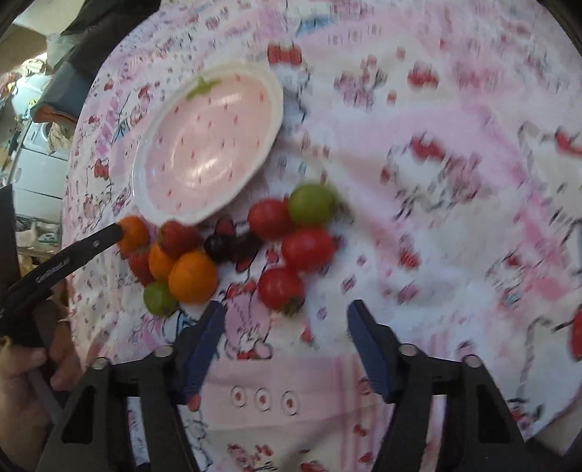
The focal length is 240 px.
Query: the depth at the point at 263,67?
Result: The depth is 0.192 metres.
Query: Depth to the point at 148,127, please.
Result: I'd estimate 0.243 metres.
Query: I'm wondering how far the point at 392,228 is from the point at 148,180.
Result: They're about 0.261 metres apart.
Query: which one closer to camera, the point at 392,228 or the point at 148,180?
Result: The point at 392,228, by the look of it.
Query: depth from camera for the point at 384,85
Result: Roughly 0.163 metres from the viewpoint.
